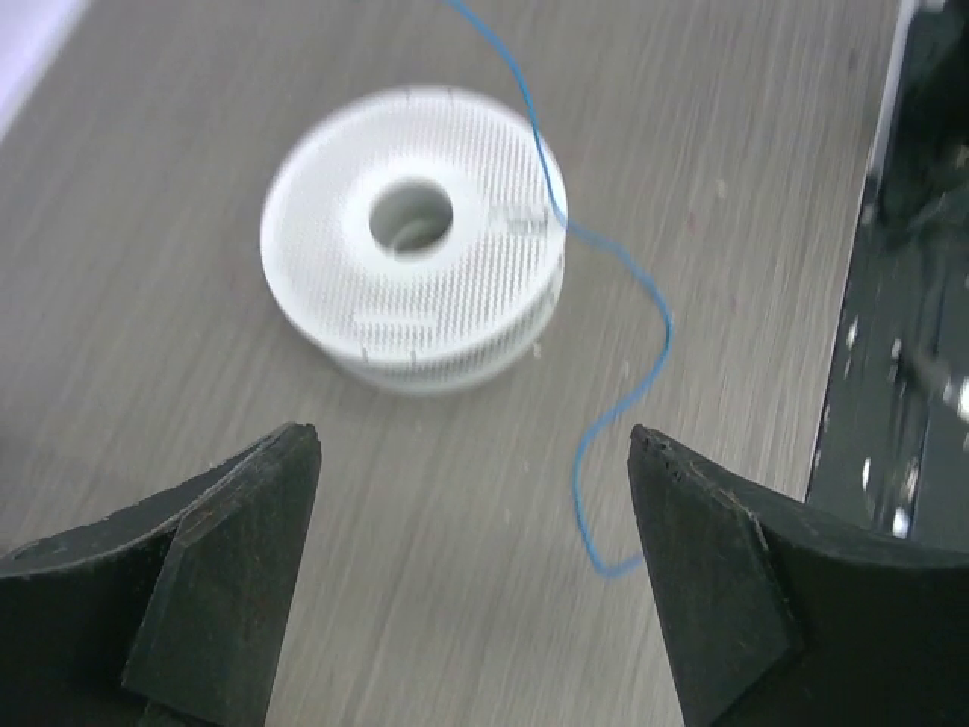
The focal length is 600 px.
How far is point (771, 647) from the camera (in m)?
0.078
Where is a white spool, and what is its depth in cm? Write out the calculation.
Pixel: (415, 238)
Endpoints: (365, 99), (458, 387)
Size in pixels = sqrt((458 - 365)^2 + (387 - 99)^2) = 303 px
True size ≈ 21.0 cm
Distance = focal length * true size / size in pixels = 600 * 21.0 / 303 = 41.6 cm
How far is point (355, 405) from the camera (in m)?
0.415
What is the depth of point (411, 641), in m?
0.365
